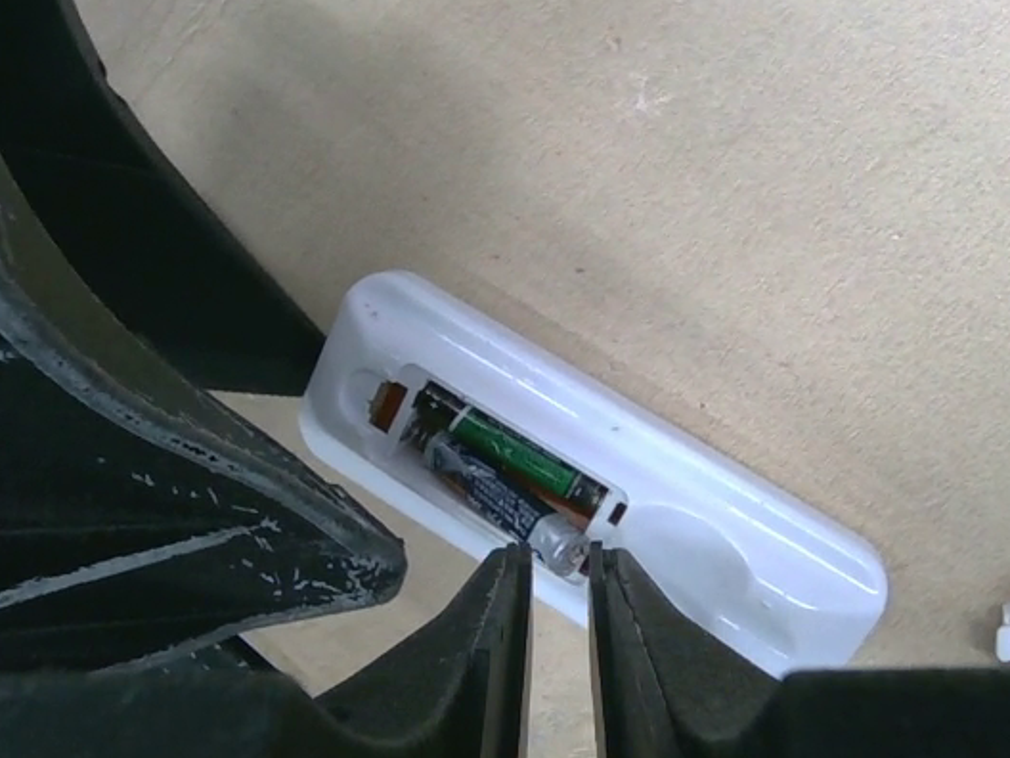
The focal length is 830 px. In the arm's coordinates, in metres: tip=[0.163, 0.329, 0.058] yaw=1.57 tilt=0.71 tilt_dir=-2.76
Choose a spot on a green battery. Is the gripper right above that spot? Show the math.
Green battery: at (519, 460)
Spot straight below the gripper: (601, 512)
Gap right in the picture ≈ -0.018 m
Gap up in the picture ≈ 0.009 m
Picture right, in the arm's axes = (cos(yaw), sin(yaw)) = (cos(1.57), sin(1.57)) = (0.001, 1.000)
Picture up, in the arm's axes = (-sin(yaw), cos(yaw)) = (-1.000, 0.001)
Move = gap right * picture right + gap up * picture up = -0.018 * (0.001, 1.000) + 0.009 * (-1.000, 0.001) = (-0.009, -0.018) m
Target = tip + move = (0.163, 0.329) + (-0.009, -0.018) = (0.154, 0.311) m
Length of the move = sqrt((-0.009)^2 + (-0.018)^2) = 0.02012 m
Lined up (within 0.02 m)? 0.02012 >= 0.02, so no
